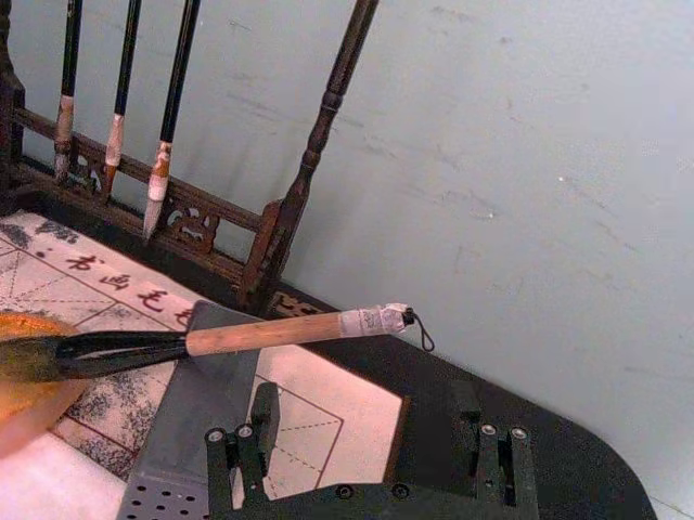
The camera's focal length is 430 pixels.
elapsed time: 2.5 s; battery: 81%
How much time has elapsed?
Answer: 2.5 seconds
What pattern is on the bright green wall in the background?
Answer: The wall in the background isn't bright green; it is a pale bluish grey with some faint marks.
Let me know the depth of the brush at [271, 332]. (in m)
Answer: 0.214 m
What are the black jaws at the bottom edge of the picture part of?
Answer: A gripper
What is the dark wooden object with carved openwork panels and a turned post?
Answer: It is a stand or rack with brushes hanging from it.
